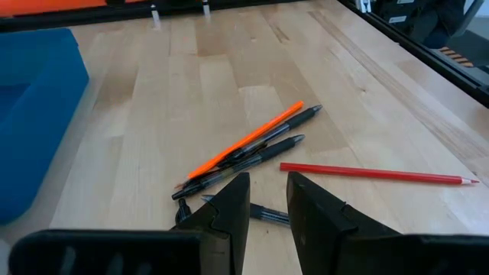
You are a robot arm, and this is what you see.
the blue bin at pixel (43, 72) from fingertips, gripper axes ... left 21.5 centimetres, then up 3.5 centimetres, then forward 15.7 centimetres
TCP to the black pen at pixel (301, 118) along tool axis ... 16.9 centimetres
jaw tip to the red pencil at pixel (322, 169) distance ... 13.5 centimetres
